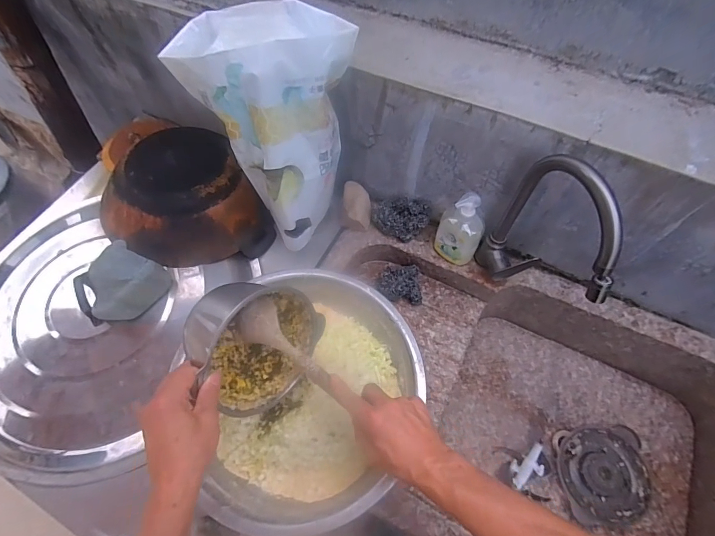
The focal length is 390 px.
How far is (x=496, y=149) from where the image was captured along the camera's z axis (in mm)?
630

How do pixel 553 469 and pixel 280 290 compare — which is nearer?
pixel 280 290

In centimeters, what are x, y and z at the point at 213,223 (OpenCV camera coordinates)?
(-29.2, -9.0, 78.2)

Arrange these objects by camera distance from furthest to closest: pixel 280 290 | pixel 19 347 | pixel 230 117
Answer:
pixel 19 347 → pixel 230 117 → pixel 280 290

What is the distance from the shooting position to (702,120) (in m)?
0.548

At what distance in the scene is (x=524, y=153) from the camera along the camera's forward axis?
610mm

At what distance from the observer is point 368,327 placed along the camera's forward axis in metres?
0.709

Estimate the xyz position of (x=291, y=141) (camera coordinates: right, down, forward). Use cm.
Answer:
(-10.3, -19.7, 60.3)

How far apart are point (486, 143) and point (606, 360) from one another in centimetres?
61.2

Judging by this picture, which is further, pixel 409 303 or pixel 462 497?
pixel 409 303

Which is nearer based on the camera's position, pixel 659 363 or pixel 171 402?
pixel 171 402

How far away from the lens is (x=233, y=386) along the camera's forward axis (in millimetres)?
533

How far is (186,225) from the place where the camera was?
769 mm

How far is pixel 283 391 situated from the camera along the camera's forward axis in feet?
1.838

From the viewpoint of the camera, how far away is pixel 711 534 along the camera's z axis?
27.76 inches

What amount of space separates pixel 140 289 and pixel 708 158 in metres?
0.915

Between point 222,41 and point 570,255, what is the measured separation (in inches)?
27.34

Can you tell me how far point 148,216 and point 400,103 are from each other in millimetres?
522

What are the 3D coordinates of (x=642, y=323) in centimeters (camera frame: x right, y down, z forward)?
(55.8, 10.9, 76.0)

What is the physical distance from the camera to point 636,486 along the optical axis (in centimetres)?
78.6

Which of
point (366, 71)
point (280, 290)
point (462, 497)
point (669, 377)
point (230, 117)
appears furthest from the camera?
point (669, 377)

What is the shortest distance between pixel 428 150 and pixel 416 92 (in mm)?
117

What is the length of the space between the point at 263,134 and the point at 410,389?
0.456 metres
